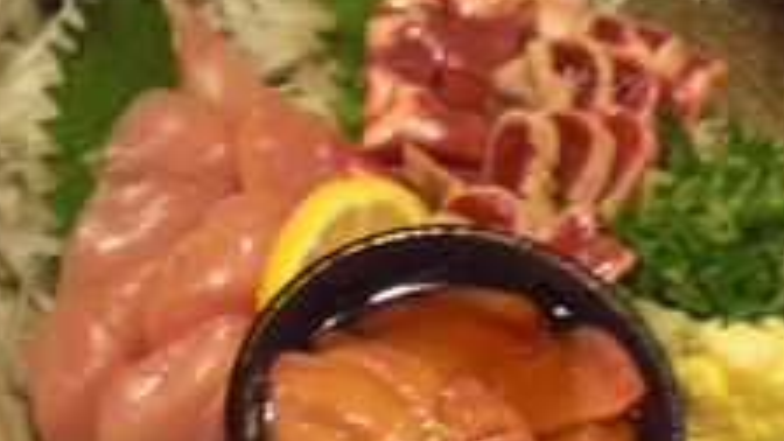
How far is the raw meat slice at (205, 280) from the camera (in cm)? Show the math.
Endpoints: (254, 192), (152, 349)
True size ≈ 4.8 cm
Size in the image = √((254 − 152)² + (349 − 192)²) = 187 px
Focal length ≈ 1320 px
Depth = focal length × true size / size in the image = 1320 × 4.8 / 187 = 33.9 cm
